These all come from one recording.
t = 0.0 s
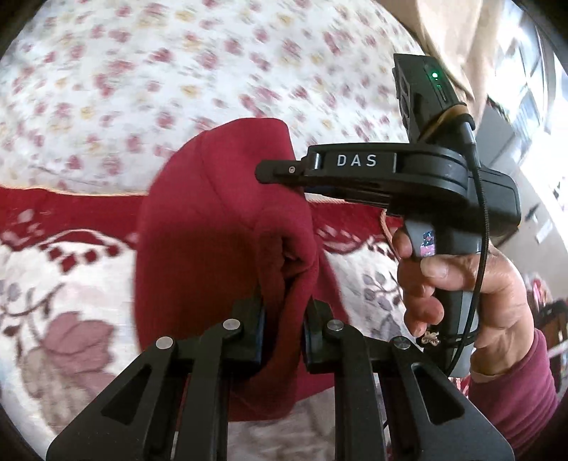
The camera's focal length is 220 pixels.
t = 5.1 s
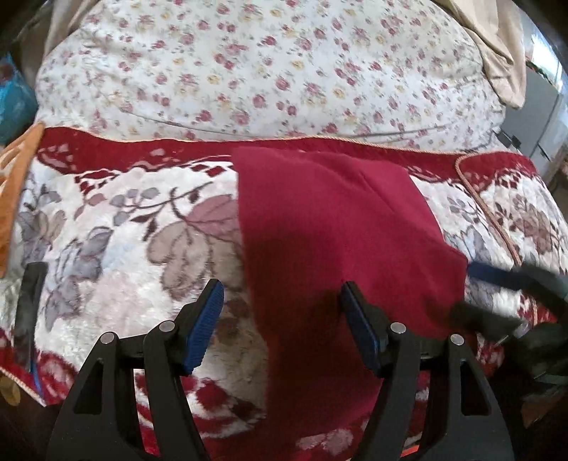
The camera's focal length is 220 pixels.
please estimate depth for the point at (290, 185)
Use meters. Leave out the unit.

0.178

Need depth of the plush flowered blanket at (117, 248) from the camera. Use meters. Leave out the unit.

0.190

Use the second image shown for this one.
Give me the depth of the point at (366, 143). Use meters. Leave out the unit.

0.431

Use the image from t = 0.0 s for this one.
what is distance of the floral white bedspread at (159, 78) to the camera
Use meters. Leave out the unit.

0.218

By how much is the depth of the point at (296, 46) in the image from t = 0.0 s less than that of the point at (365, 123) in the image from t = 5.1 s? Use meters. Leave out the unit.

0.123

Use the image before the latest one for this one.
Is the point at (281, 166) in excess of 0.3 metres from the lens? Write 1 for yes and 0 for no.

0

